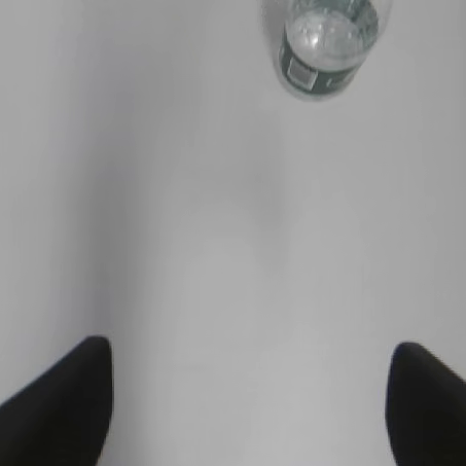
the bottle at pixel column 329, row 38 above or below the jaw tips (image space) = above
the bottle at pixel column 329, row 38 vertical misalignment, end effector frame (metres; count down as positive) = -0.07
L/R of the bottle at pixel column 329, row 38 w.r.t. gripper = right
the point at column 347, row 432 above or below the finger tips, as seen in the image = below
